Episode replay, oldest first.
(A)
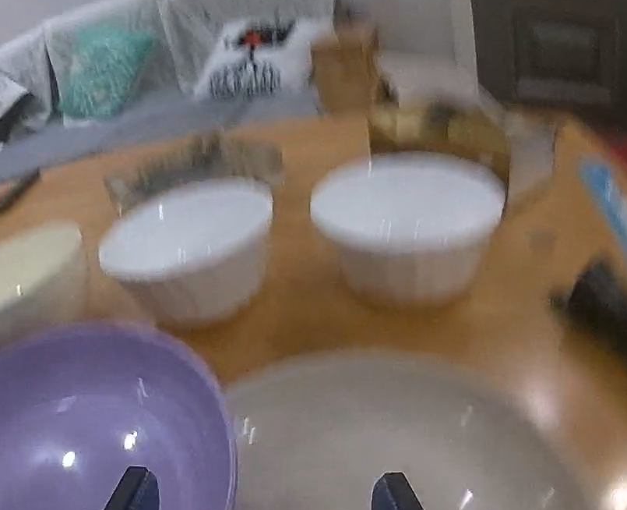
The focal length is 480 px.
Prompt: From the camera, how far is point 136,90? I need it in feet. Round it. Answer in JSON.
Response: {"result_ft": 6}

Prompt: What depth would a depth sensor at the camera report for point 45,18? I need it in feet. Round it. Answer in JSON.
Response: {"result_ft": 6}

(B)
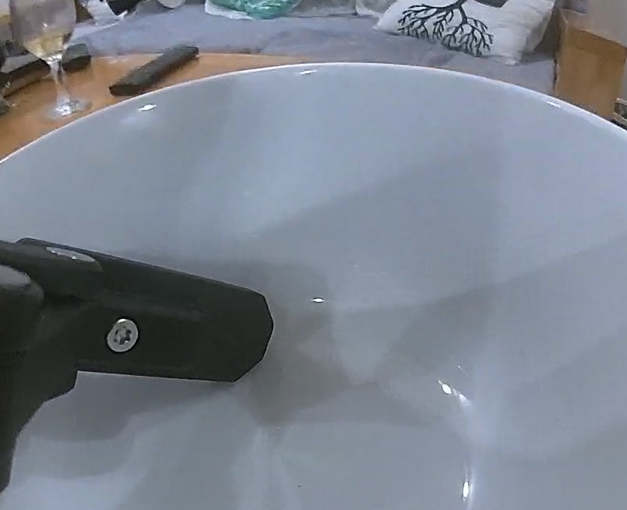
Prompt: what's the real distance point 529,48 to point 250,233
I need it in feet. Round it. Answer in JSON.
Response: {"result_ft": 4}

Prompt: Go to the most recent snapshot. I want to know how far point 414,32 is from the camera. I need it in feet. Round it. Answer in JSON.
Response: {"result_ft": 4}

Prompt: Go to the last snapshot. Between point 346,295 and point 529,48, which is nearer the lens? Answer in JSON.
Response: {"result": "point 346,295"}

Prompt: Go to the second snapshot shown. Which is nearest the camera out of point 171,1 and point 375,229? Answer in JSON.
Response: {"result": "point 375,229"}

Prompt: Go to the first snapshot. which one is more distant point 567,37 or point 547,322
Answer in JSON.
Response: {"result": "point 567,37"}

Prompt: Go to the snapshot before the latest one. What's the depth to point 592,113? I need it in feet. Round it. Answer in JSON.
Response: {"result_ft": 6}

